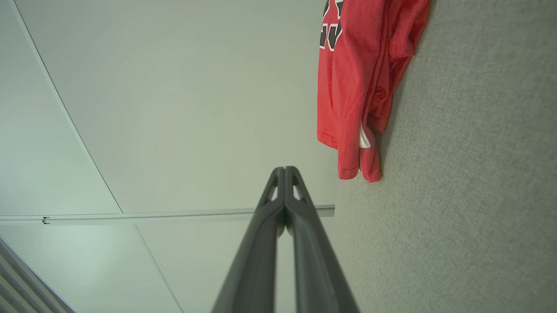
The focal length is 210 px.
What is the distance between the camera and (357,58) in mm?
193

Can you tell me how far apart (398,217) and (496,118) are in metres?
0.119

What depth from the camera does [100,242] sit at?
0.941 m

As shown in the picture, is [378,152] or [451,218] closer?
[451,218]

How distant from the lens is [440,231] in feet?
0.504

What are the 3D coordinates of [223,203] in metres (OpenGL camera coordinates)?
(-0.232, -0.203, -0.872)

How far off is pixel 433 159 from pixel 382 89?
0.275 ft

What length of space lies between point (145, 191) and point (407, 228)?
919 millimetres

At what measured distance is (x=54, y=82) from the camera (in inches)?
24.78

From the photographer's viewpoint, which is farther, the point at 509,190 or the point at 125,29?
the point at 125,29

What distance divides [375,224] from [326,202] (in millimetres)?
656

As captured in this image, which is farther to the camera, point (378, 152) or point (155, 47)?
point (155, 47)

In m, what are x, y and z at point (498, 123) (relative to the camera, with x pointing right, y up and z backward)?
(0.114, 0.016, -0.108)

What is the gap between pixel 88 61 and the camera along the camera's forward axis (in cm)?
60.4

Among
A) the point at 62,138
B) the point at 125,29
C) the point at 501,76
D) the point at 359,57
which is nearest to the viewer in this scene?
the point at 501,76

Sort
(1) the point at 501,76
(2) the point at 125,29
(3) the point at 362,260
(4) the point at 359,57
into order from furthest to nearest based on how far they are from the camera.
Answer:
(2) the point at 125,29
(3) the point at 362,260
(4) the point at 359,57
(1) the point at 501,76

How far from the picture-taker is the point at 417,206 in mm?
175

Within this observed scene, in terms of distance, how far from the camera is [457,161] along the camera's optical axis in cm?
13.4

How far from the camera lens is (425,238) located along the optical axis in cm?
16.9

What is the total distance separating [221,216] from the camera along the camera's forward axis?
0.904 meters

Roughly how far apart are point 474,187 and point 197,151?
758 mm

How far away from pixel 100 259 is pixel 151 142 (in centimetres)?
73.8

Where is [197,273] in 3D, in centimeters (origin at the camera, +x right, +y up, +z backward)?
(-42.2, -60.9, -107.5)
